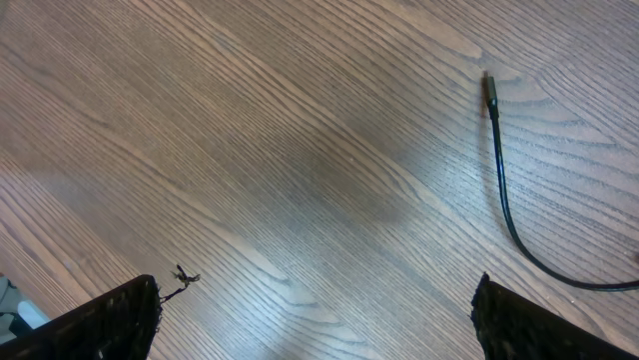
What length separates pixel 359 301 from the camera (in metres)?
0.326

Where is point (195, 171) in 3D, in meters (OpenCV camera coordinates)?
(-0.136, -0.010, 0.352)

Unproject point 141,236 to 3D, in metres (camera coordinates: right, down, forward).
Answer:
(-0.208, 0.065, 0.375)

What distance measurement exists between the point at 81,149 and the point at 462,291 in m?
0.448

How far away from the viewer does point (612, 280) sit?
277mm

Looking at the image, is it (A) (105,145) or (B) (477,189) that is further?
(A) (105,145)

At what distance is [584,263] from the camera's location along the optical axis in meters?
0.280

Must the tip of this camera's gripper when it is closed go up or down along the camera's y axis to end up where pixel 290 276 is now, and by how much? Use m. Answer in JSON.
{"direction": "down", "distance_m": 0.067}

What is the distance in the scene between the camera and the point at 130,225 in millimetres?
377

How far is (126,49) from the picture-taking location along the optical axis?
0.356m

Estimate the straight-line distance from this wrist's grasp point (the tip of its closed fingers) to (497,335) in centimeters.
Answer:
4.9

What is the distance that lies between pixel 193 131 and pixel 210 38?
0.320 feet

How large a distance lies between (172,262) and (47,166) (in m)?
0.202

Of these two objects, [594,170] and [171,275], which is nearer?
[594,170]

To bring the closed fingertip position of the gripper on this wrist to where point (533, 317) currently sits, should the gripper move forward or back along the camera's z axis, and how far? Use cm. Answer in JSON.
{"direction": "back", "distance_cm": 2.4}

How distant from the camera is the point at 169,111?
35.1 cm

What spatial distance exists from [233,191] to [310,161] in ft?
0.295

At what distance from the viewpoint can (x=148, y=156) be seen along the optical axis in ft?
1.190

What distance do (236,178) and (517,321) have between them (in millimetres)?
300

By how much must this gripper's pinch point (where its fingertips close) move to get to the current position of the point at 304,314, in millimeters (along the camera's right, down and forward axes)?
(-16, 107, 246)

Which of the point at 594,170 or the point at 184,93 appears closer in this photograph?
the point at 594,170

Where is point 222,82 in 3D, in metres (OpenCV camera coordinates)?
(-0.102, -0.101, 0.335)

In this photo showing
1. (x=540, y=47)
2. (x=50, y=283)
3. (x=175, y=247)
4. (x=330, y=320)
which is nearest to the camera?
(x=540, y=47)

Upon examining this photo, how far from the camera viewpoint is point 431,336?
0.314m

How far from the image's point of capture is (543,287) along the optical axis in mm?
289

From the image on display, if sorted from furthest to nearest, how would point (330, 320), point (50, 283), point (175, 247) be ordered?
point (50, 283) → point (175, 247) → point (330, 320)

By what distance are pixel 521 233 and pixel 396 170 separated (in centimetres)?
12.3
